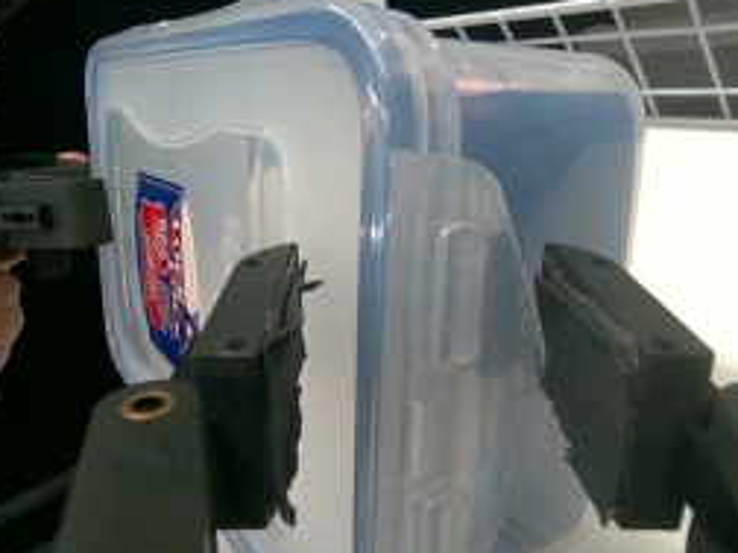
In camera coordinates, the spot at pixel x=399, y=434 has a depth of 9.3 centimetres.
The distance between the lens and the spot at pixel x=10, y=194 is 22.0 centimetres.
The spot at pixel x=393, y=77 is at a depth of 8.4 centimetres.
The distance from the camera to the spot at pixel x=118, y=59 is 23.2 centimetres.
Straight-line distance, the spot at pixel x=156, y=51 to the spot at pixel x=118, y=59: 4.5 centimetres.
Comparing the spot at pixel x=156, y=51 and the spot at pixel x=487, y=352, the smaller distance from the camera belongs to the spot at pixel x=487, y=352.
